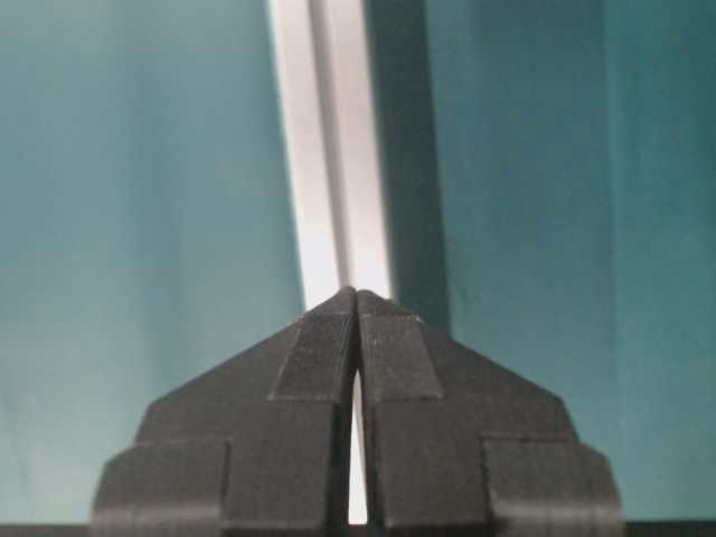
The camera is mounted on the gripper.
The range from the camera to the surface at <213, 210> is 0.30 meters.
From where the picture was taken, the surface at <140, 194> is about 0.30 meters away.
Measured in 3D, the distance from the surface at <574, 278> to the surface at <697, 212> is 0.05 meters.
